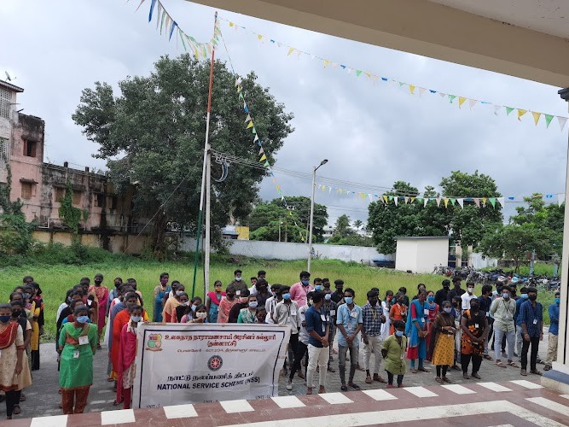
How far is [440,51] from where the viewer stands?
12.6 feet

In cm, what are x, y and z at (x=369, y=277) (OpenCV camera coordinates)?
(389, 294, 2059)

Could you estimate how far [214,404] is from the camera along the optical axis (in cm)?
402

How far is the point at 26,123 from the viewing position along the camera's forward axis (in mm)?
21187

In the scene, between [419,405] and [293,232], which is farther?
[293,232]

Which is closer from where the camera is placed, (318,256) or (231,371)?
(231,371)

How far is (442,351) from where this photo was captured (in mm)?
6739

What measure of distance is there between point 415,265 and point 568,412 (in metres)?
24.3

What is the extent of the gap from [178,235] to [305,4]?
85.6 ft

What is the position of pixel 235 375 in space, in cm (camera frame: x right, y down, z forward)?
(-57, 184, 512)

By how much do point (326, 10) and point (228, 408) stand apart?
10.9ft

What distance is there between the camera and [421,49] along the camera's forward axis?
383cm

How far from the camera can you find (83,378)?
449 cm

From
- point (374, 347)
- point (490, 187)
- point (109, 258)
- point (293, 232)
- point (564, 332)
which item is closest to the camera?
point (564, 332)

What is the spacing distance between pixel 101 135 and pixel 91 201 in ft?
13.0

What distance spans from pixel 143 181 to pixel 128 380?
18.3 metres

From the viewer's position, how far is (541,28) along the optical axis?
407cm

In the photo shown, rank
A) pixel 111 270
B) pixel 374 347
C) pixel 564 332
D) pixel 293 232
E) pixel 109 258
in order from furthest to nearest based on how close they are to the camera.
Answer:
pixel 293 232 → pixel 109 258 → pixel 111 270 → pixel 374 347 → pixel 564 332

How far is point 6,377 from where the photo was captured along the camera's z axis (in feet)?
14.7

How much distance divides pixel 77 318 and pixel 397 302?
5.02 m

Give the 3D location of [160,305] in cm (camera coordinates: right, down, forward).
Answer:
(-218, 162, 788)

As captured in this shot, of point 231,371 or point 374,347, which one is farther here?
point 374,347

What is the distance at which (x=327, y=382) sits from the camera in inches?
260
